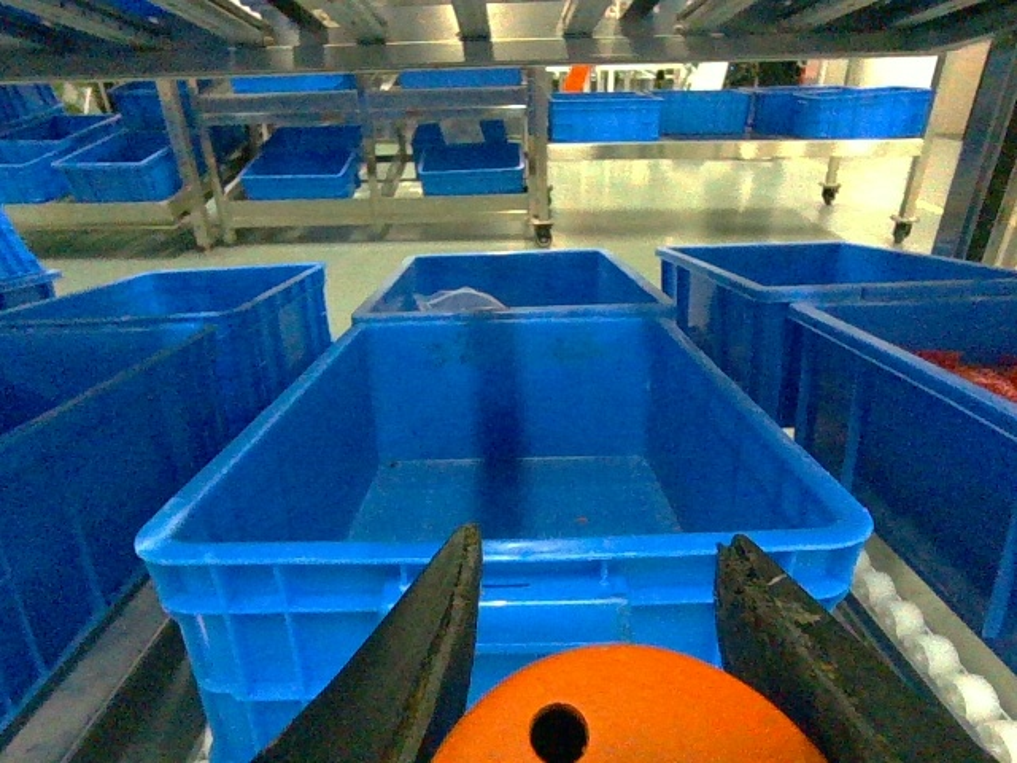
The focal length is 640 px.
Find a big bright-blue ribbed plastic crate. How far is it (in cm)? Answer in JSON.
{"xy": [510, 550], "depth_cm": 26.9}
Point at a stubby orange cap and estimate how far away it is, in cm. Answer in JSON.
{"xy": [614, 708], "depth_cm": 6.4}
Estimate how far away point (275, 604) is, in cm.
27.8
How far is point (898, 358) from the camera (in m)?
0.508
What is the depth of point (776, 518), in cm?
36.2
